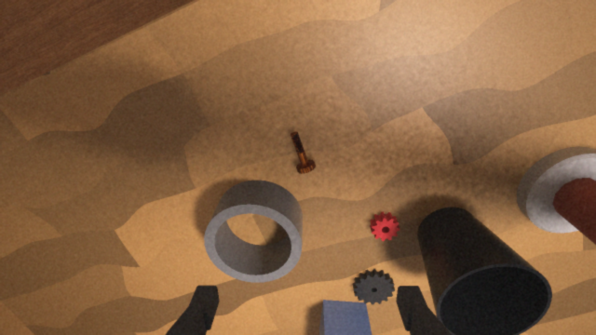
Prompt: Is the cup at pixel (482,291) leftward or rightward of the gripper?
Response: For the cup at pixel (482,291), it's right.

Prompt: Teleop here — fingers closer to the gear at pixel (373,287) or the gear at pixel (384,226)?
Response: Pretty sure it's the gear at pixel (384,226).

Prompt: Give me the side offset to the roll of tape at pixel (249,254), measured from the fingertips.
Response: Maybe 2.4 in left.

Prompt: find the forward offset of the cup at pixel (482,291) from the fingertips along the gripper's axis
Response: 5.3 in ahead.

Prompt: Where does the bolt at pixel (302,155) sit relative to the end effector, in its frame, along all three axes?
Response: 0.1 in left, 0.0 in up and 6.9 in forward, relative to the hand.

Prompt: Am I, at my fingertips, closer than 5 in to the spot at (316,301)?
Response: no

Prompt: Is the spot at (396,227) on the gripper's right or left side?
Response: Right, judging by the image.

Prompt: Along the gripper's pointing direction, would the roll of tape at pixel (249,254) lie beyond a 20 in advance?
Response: no

